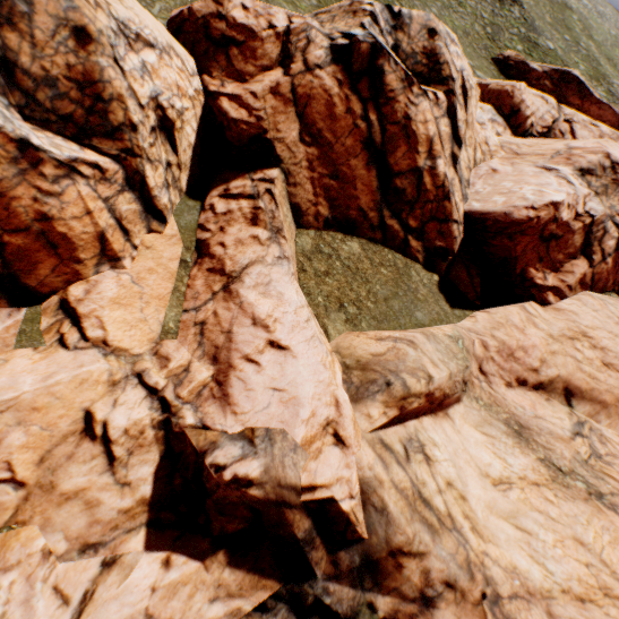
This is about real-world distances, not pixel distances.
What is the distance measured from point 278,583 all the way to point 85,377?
25.3ft

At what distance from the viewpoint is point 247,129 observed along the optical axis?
14925 millimetres

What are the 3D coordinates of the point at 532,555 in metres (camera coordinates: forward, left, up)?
(10.87, -6.42, -7.06)

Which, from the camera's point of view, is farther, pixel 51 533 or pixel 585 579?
pixel 585 579

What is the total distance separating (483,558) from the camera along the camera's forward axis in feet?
34.3

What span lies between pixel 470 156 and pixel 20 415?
23361 millimetres

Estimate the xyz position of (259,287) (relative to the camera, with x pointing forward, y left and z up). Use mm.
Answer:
(13657, 1898, 836)

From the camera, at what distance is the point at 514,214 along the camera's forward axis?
17701mm

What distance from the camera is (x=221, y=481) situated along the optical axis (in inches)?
363

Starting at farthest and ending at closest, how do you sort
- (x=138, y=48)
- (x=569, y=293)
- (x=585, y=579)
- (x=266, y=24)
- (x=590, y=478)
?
1. (x=569, y=293)
2. (x=266, y=24)
3. (x=590, y=478)
4. (x=138, y=48)
5. (x=585, y=579)

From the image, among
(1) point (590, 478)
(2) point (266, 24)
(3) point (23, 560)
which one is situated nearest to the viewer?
(3) point (23, 560)

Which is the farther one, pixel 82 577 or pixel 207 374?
pixel 207 374

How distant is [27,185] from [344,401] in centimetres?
1100

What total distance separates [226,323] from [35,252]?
6020mm

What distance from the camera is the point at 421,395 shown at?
12564 millimetres

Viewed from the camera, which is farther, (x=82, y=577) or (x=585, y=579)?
(x=585, y=579)

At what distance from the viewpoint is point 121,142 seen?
11435 mm

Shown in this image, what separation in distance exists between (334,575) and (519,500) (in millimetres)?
6645

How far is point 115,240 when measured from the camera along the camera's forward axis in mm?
12022

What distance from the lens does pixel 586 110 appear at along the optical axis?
3390cm

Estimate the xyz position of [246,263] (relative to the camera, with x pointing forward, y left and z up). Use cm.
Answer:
(1363, 242, 178)

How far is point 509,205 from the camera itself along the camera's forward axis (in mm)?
18113

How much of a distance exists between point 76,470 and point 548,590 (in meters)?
13.1
